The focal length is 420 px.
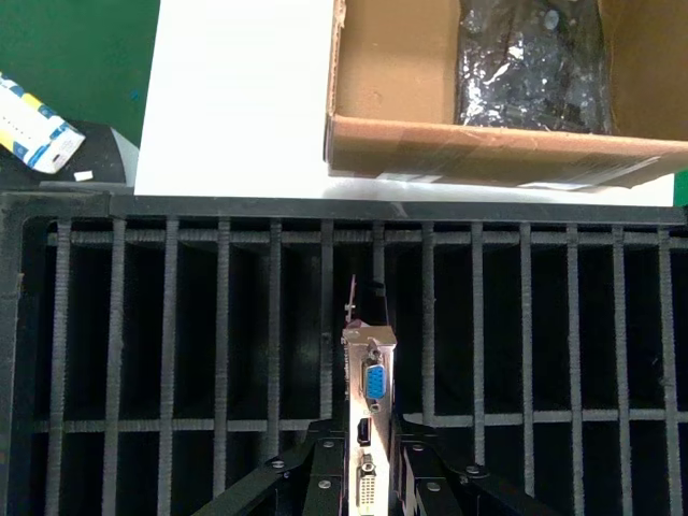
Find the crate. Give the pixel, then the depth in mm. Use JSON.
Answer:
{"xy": [194, 321], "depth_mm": 344}

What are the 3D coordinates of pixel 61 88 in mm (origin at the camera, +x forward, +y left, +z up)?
(944, 645, 390)

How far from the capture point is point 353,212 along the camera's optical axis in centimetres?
30.2

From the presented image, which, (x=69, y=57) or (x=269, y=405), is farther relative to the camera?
(x=69, y=57)

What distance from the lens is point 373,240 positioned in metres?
0.319

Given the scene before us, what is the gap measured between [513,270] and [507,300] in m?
0.025

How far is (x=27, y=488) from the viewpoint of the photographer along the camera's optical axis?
288 mm

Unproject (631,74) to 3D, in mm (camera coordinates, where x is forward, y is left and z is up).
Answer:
(422, -289, 189)

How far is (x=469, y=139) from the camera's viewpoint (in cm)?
30.8

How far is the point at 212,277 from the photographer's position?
0.381m

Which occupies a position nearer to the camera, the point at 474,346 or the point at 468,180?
the point at 474,346

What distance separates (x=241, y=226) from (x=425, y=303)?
0.151 m

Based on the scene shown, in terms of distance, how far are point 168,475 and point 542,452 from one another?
0.296 metres

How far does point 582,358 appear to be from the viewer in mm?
356

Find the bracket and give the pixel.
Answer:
(368, 426)

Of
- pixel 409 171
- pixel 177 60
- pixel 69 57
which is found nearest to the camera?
pixel 409 171

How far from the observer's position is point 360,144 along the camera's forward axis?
32.9 cm

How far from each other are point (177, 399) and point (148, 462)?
7.3 centimetres

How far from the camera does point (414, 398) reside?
1.115 feet
